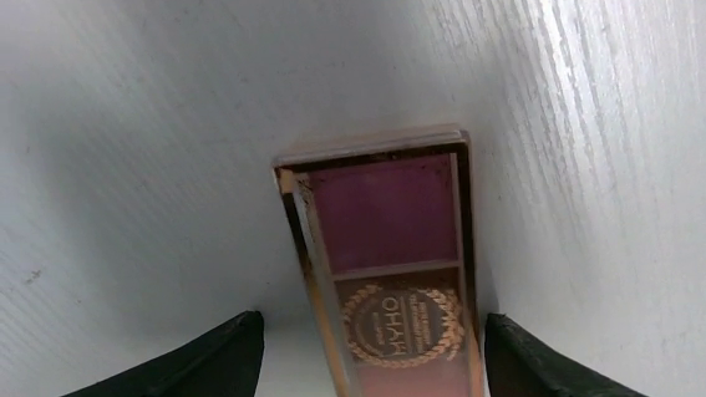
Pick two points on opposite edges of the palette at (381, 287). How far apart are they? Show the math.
Physical span ≈ 4.6 cm
Edges: (310, 294), (474, 280)
Apparent span = √((474 - 310)² + (294 - 280)²) = 165 px
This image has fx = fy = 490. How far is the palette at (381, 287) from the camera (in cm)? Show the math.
Distance from the camera = focal length · physical span / apparent span = 490 · 4.6 / 165 = 13.7 cm
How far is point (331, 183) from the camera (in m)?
0.12
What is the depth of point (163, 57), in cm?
10.9
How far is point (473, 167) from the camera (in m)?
0.12
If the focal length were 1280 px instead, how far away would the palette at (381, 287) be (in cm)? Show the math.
Distance from the camera = focal length · physical span / apparent span = 1280 · 4.6 / 165 = 35.7 cm
